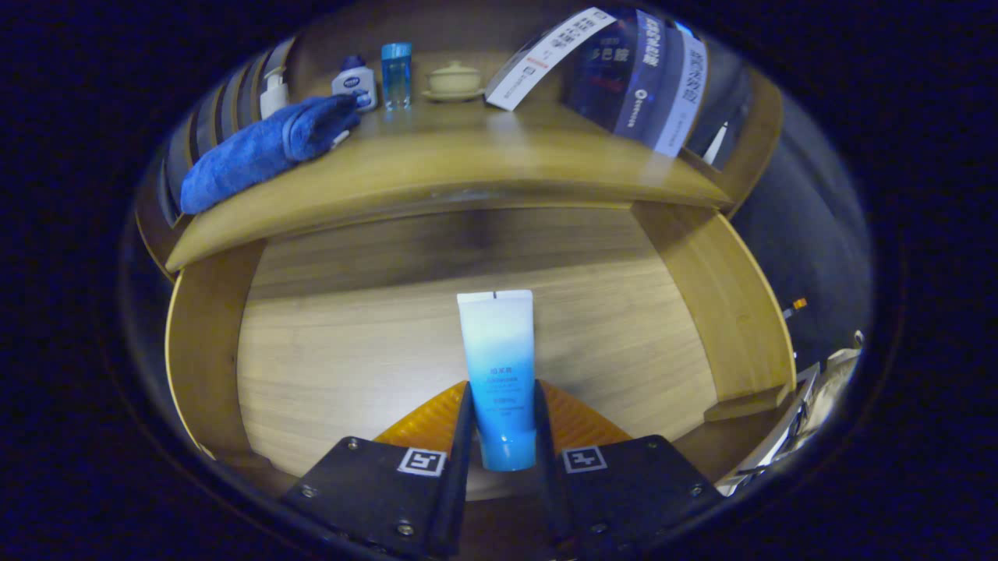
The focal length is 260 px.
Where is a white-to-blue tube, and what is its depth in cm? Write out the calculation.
Position in the image: (497, 366)
Edge pixels: (469, 383), (535, 379)
Apparent size = √((535 - 469)² + (383 - 379)²) = 66 px
Real size ≈ 3.4 cm
Distance from the camera = focal length × real size / apparent size = 260 × 3.4 / 66 = 13.4 cm
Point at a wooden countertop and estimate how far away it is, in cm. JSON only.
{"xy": [468, 167], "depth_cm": 12.8}
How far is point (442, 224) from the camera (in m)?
0.27
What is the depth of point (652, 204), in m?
0.26
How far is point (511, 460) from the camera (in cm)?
10.5
